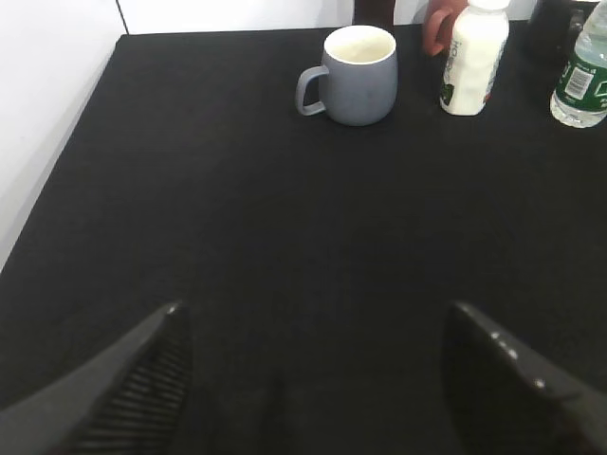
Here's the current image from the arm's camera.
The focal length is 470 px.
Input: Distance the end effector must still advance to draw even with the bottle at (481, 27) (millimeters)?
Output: 407 mm
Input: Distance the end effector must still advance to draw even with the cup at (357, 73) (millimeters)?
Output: 398 mm
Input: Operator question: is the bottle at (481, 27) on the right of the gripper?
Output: Yes
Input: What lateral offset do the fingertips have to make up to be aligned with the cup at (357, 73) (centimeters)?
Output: Right 4.9 cm
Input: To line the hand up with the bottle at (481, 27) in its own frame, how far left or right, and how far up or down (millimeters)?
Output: Right 172 mm; up 79 mm
